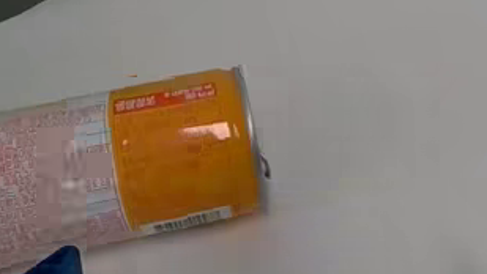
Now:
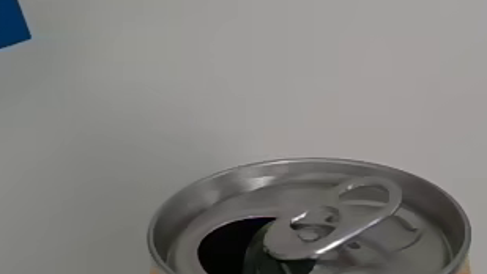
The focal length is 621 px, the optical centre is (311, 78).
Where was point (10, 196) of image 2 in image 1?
[102, 29]
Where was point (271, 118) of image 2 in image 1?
[346, 0]
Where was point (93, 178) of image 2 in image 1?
[173, 25]
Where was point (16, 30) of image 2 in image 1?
out of view
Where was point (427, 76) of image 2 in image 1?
out of view
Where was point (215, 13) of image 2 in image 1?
out of view
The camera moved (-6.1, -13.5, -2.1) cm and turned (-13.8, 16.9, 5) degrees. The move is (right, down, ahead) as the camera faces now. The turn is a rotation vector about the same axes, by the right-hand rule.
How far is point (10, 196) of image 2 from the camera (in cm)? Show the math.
In image 1: (102, 29)
Lens distortion: small
With the camera's turn undone = (102, 29) rotated by (13.8, -16.9, -5) degrees = (-163, -118)
Disparity in y = -118 − 196 = -314 px
Pixels from centre = -118 − 78 = -196 px
Depth = (focal length × move down − pixels from centre × move ahead) ÷ disparity = (621 × (-13.5) − (-196) × (-2.1)) ÷ (-314) = (-8383.5 − 411.6) ÷ (-314) = -8795.1 ÷ (-314) = 28.0 cm
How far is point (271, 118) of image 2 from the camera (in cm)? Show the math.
In image 1: (346, 0)
Lens distortion: small
With the camera's turn undone = (346, 0) rotated by (13.8, -16.9, -5) degrees = (141, -160)
Disparity in y = -160 − 118 = -278 px
Pixels from centre = -160 − 78 = -238 px
Depth = (focal length × move down − pixels from centre × move ahead) ÷ disparity = (621 × (-13.5) − (-238) × (-2.1)) ÷ (-278) = (-8383.5 − 499.8) ÷ (-278) = -8883.3 ÷ (-278) = 32.0 cm
